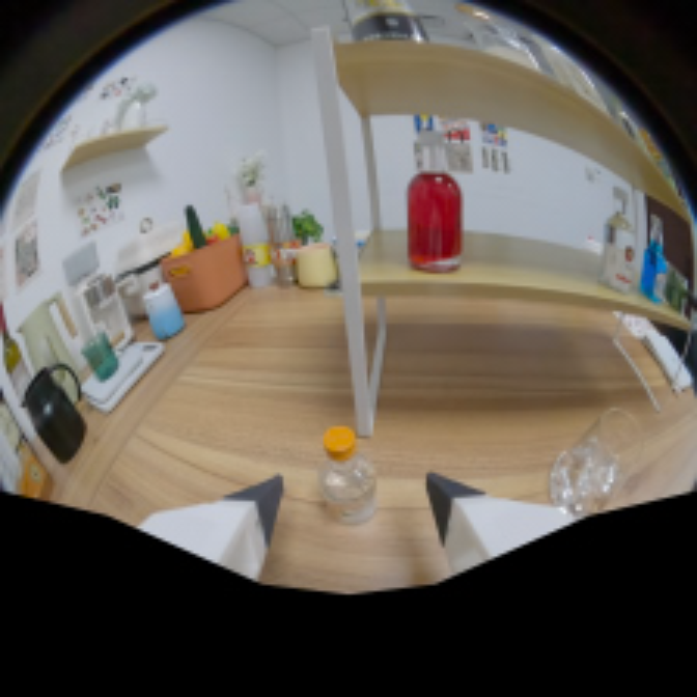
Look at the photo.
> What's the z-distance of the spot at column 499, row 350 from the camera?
0.354 m
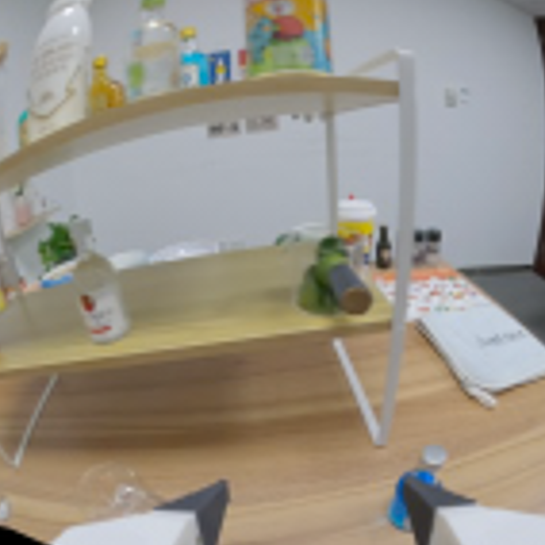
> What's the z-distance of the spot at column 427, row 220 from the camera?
2.175 m
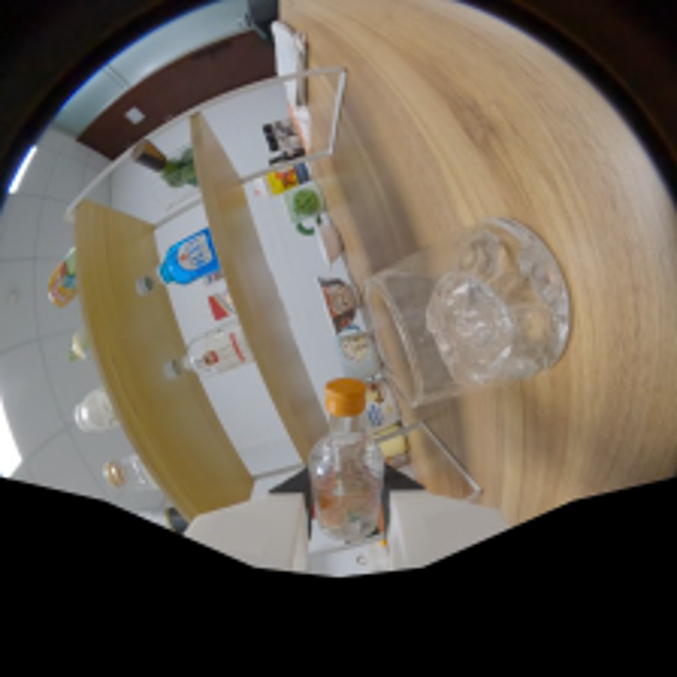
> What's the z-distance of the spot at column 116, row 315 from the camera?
0.214 m
